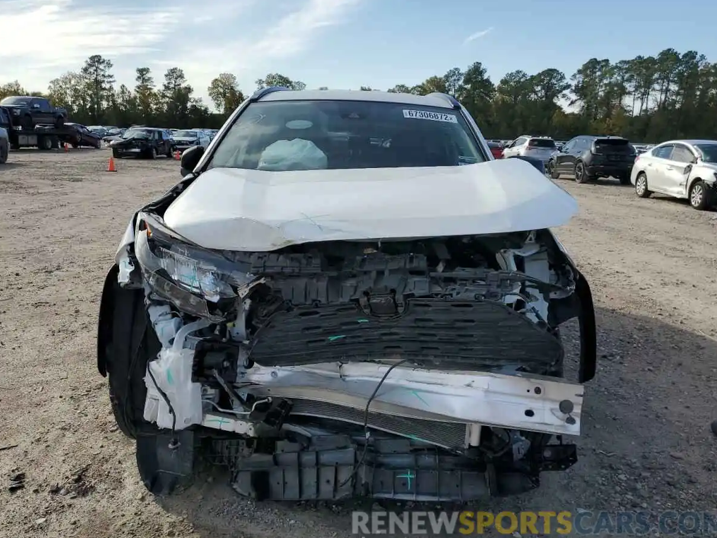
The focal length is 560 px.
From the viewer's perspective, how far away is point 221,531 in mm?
2286

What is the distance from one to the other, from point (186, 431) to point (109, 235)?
6516 millimetres

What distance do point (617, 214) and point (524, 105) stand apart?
220ft

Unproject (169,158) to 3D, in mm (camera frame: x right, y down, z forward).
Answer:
(-10442, -6110, 30947)

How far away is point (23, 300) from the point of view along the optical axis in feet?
16.4

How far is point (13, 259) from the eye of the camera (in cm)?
648

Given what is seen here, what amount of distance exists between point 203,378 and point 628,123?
71.4 metres

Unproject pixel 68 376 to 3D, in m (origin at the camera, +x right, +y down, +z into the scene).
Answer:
(-1.84, 0.68, 3.57)

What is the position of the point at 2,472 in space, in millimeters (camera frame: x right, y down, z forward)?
(-1652, 941, 2614)

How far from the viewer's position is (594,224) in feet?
33.8

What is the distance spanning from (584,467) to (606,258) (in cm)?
525

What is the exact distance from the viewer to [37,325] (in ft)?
14.5

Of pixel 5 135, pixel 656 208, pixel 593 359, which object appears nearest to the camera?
pixel 593 359

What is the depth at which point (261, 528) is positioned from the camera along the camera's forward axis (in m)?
2.31

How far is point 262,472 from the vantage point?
7.33 feet

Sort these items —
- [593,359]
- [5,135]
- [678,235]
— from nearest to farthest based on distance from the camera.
[593,359], [678,235], [5,135]

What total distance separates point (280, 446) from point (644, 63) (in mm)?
84183

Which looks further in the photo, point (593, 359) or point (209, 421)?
point (593, 359)

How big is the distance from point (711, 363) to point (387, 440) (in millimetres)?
3089

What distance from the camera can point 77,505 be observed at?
94.8 inches

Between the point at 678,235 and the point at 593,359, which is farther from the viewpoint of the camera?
the point at 678,235

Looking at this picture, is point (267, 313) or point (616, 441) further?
point (616, 441)

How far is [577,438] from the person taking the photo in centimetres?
304
